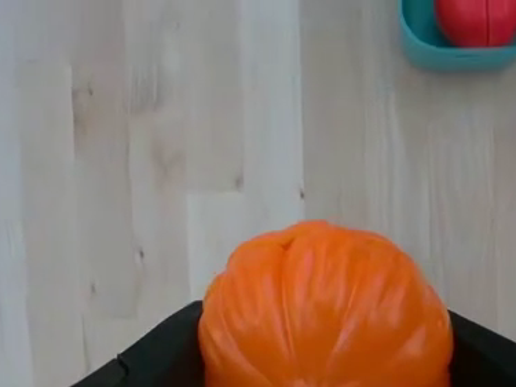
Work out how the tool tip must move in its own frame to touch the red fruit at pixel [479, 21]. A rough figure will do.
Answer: right 4 inches, up 4 inches, forward 8 inches
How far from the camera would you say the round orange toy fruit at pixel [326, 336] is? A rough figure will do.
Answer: 3 inches
